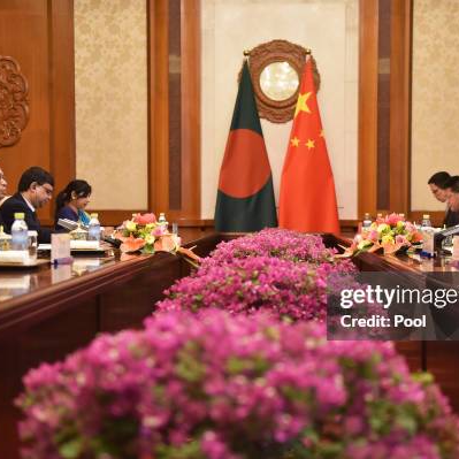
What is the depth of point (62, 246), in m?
2.80
